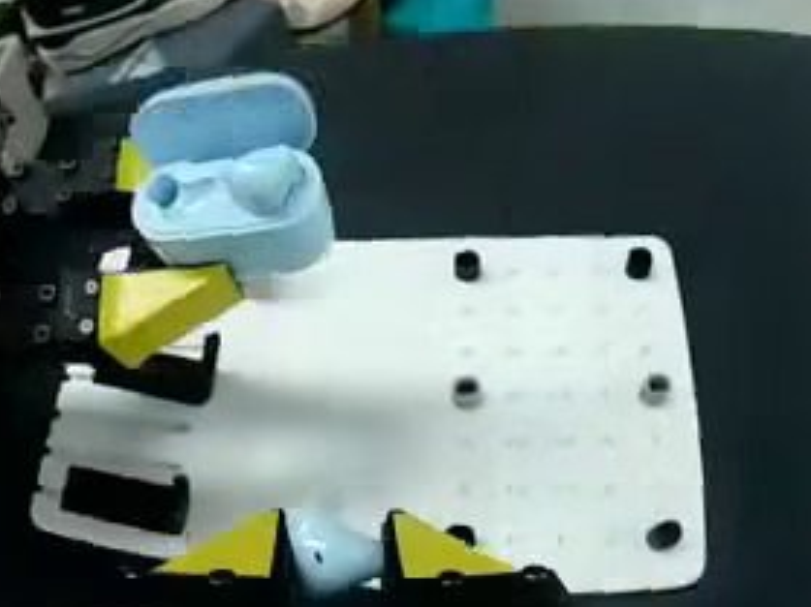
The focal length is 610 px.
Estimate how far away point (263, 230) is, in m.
0.15
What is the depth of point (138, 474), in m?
0.26
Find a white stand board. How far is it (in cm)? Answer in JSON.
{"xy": [335, 419], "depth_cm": 25.5}
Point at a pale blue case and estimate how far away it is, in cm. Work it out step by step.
Location: (231, 196)
Endpoints: (212, 79), (240, 278)
Size in the image = √((240 - 212)² + (278 - 79)²) = 201 px
Physical size ≈ 5.1 cm
Distance = focal length × physical size / size in the image = 610 × 5.1 / 201 = 15.5 cm
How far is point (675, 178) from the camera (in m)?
0.29
